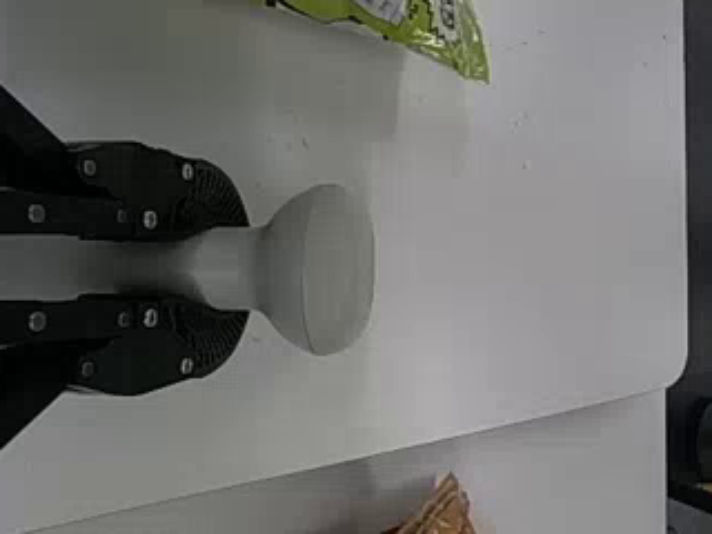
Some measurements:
Operator: What's the camera's distance to the spot at (688, 105)?
Robot: 177.3 cm
Operator: Along the viewing direction, how far away is the spot at (63, 414)?
Robot: 21.1 cm
Operator: How far is the spot at (25, 281) from where the picture was taken?
Robot: 21.1 cm
Operator: Estimate the distance from the camera to the spot at (479, 132).
Robot: 31.7 cm
Operator: Looking at this photo, would you say the spot at (641, 475) is nearer to the camera than the spot at (515, 221)?
Robot: no
Operator: Determine whether the spot at (675, 167) is located at a distance greater than 30 cm from the camera.
Robot: yes
